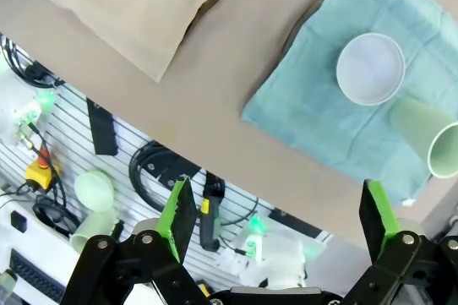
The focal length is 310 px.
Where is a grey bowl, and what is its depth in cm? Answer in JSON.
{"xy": [370, 69], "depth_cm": 48.3}
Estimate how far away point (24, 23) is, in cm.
43.4
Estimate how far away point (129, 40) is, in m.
0.466
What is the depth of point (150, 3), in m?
0.445
